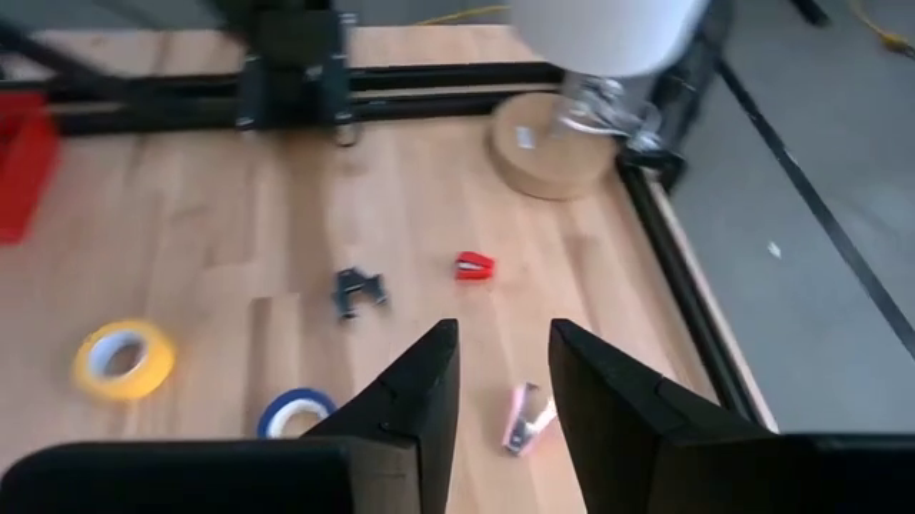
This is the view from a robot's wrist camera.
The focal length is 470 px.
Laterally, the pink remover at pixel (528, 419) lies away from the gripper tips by 4 centimeters to the right.
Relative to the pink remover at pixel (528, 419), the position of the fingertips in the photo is higher.
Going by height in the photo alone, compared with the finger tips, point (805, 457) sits lower.
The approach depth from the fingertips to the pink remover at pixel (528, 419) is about 22 centimeters.
